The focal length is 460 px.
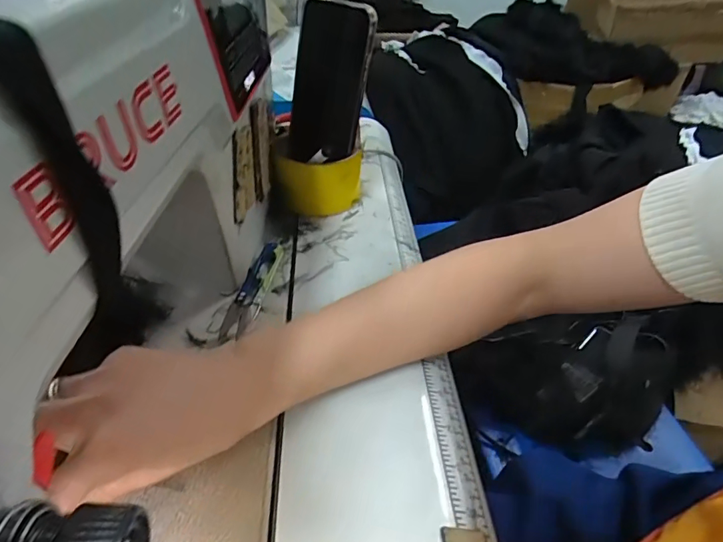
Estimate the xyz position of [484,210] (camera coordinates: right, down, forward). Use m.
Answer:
(0.218, -0.107, 0.813)

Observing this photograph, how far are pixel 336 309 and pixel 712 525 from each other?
0.988ft

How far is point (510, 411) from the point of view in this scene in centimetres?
60.9

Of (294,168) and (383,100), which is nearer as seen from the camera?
(294,168)

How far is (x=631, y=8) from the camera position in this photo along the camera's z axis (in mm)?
1803

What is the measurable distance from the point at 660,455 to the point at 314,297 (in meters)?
0.51

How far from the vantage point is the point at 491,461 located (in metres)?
0.57

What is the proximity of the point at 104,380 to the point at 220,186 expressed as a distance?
13.4cm

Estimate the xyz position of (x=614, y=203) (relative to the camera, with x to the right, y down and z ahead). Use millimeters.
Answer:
(158, -42, 286)

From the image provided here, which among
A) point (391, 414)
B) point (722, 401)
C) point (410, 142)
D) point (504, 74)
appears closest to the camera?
point (391, 414)

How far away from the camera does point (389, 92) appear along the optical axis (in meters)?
1.14

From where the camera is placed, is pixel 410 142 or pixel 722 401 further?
pixel 410 142

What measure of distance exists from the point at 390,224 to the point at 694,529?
1.090ft

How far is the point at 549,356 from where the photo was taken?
1.979 ft

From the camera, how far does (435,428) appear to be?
27.9 cm

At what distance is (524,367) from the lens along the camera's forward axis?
611mm

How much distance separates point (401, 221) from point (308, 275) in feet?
0.43

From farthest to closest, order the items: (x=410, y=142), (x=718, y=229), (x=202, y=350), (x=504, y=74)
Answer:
1. (x=504, y=74)
2. (x=410, y=142)
3. (x=202, y=350)
4. (x=718, y=229)

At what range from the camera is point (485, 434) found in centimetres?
59.8

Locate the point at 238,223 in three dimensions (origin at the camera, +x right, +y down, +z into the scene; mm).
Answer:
(-90, -35, 336)

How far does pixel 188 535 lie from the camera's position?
0.23 m

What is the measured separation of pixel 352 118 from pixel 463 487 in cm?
31.8

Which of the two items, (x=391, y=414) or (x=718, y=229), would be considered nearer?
(x=718, y=229)
